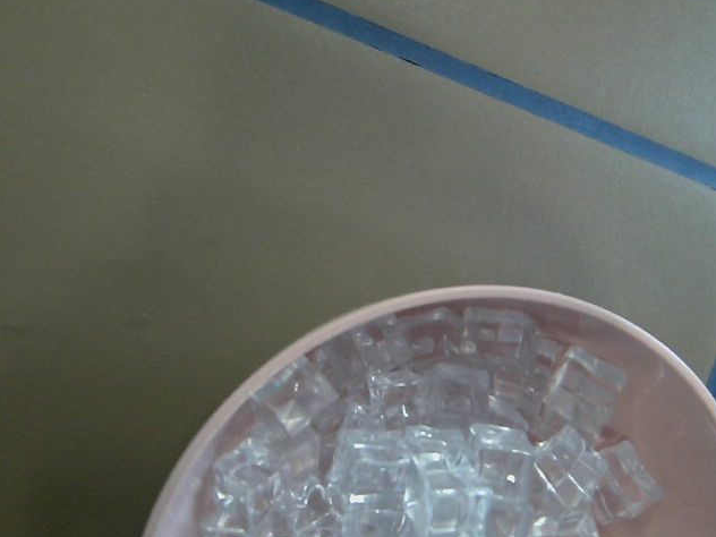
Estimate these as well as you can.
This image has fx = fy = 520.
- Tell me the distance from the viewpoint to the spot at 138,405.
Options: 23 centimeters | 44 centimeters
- 23 centimeters
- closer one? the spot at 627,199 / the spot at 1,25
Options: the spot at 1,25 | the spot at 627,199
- the spot at 1,25
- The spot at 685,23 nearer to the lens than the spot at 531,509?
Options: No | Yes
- No
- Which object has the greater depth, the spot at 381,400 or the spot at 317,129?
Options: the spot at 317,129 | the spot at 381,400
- the spot at 317,129
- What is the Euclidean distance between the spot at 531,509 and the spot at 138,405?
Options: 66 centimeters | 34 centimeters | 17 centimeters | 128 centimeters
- 17 centimeters
